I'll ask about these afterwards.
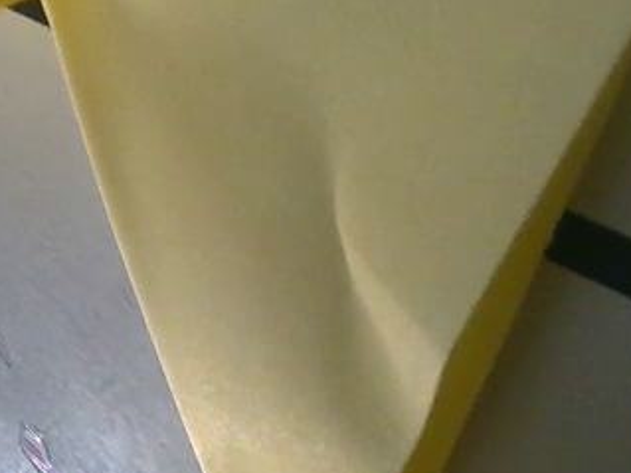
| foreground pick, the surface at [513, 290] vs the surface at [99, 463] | surface at [513, 290] |
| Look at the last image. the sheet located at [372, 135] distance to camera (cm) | 7 |
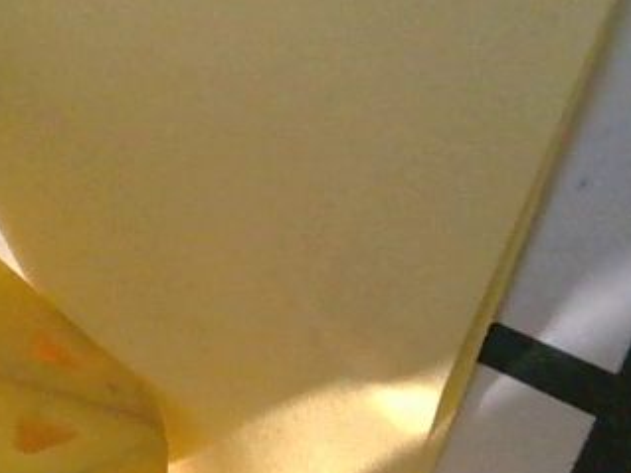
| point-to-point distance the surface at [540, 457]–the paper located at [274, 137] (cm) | 4 |
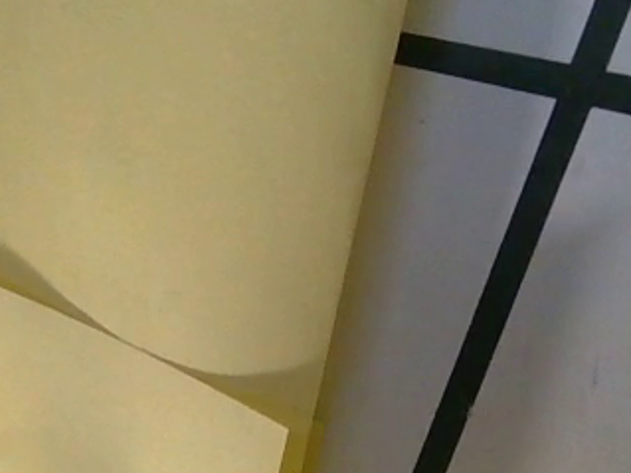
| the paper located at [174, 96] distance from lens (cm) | 13 |
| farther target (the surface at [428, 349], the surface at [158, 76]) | surface at [158, 76] |
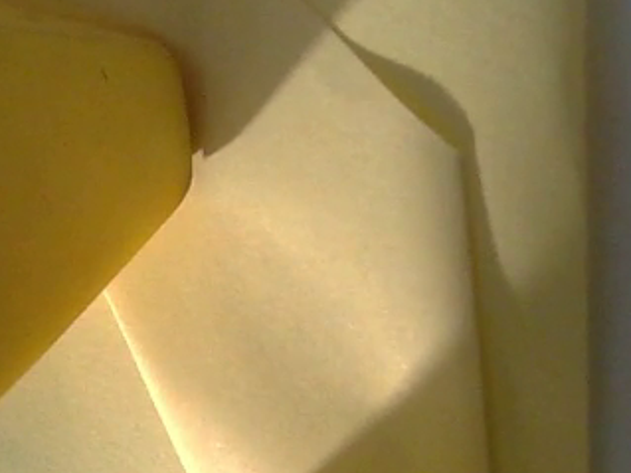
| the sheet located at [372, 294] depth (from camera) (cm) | 7 |
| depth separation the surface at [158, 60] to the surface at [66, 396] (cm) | 3 |
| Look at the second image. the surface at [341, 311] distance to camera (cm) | 7 |
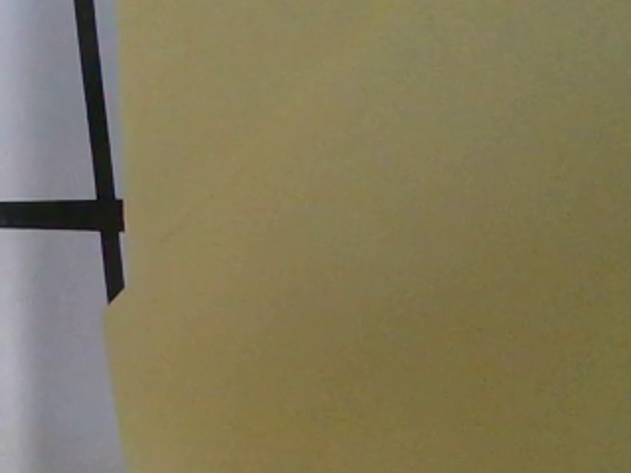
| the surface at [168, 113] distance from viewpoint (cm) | 9 |
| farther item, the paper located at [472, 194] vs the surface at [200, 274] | surface at [200, 274] |
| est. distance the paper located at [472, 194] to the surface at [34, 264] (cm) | 7 |
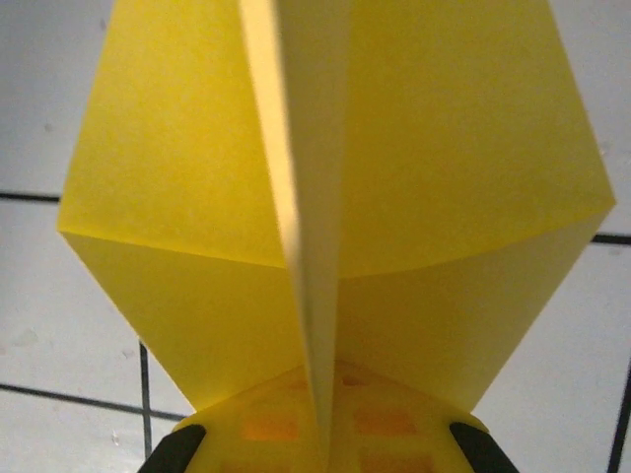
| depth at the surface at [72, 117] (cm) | 17 |
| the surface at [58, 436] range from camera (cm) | 20 |
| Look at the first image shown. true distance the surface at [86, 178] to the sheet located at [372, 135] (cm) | 4 |
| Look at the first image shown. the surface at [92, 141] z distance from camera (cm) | 9 |
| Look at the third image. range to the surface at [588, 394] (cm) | 9 |
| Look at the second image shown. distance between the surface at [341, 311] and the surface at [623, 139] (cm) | 3 |
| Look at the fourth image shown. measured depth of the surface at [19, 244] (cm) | 6 |
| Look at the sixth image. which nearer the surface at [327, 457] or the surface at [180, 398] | surface at [327, 457] |
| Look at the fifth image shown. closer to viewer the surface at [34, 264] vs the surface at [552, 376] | surface at [552, 376] |
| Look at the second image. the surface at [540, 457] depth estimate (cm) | 6 |
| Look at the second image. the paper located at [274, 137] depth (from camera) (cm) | 7 |
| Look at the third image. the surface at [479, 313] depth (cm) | 10 |
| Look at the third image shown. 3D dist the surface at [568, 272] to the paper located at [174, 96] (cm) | 7 |
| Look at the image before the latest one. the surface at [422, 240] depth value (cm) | 7 |
